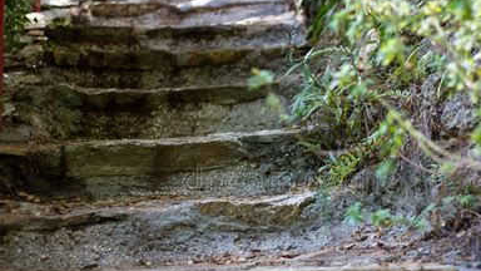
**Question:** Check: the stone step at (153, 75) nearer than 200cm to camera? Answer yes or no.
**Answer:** No

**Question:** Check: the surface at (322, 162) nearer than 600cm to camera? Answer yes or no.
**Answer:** Yes

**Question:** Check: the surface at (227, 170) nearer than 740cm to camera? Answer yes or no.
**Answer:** Yes

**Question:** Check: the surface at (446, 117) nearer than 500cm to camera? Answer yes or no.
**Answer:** Yes

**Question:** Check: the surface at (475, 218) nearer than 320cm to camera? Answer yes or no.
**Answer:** Yes

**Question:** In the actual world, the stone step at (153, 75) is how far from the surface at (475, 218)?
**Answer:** About 149.9cm, straight-line.

